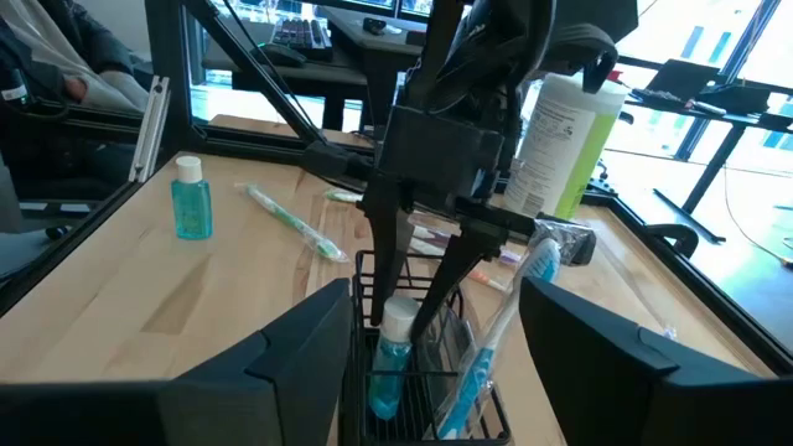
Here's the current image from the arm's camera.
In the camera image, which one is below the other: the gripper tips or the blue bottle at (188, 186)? the gripper tips
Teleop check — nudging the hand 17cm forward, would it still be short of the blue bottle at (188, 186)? yes
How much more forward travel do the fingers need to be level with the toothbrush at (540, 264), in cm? around 9.1cm
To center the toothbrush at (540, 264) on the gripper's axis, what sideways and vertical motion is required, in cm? right: 6.0cm and down: 3.7cm
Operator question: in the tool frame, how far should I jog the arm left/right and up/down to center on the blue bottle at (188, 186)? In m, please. left: 0.231m and down: 0.053m
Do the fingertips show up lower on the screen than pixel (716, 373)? no
